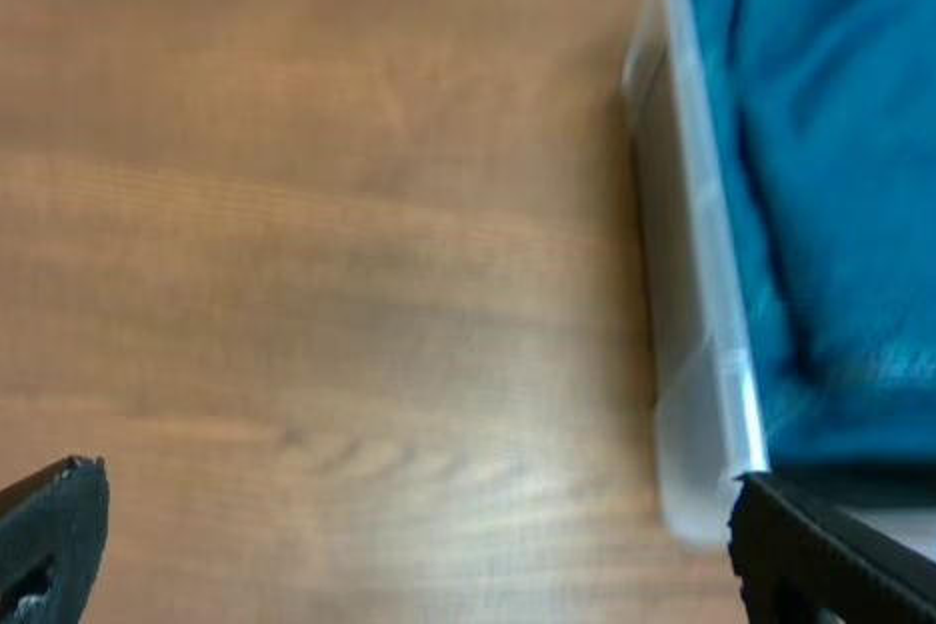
measured fingertip distance to the shiny blue-green cloth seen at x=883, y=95 - 36.3 cm
